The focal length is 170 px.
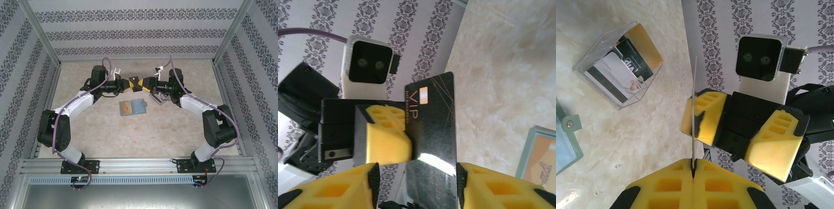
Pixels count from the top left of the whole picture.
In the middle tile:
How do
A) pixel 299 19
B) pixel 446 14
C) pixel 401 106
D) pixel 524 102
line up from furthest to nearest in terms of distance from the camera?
pixel 446 14 > pixel 299 19 > pixel 524 102 > pixel 401 106

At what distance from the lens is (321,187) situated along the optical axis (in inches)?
2.60

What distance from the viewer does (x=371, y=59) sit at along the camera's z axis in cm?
17.3

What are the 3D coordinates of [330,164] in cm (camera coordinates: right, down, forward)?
(-14.0, 9.4, 27.4)

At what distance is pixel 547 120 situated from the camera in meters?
0.256

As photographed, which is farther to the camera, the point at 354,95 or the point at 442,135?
the point at 354,95

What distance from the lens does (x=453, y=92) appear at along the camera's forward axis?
9.4cm

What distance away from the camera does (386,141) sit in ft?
0.400

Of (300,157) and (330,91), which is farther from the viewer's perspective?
(300,157)

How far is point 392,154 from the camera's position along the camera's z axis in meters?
0.122

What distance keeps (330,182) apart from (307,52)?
68.1 cm

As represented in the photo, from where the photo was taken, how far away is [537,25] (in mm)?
316

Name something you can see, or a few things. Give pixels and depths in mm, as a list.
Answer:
- holder (526, 150): 269 mm
- black VIP card (432, 126): 109 mm

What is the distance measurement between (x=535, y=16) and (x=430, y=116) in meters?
0.357

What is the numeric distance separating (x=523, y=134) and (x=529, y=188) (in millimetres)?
265

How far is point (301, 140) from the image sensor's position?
285 mm

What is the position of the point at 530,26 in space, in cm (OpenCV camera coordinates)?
(22.3, -15.8, 33.2)

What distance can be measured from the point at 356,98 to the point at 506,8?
16.99 inches
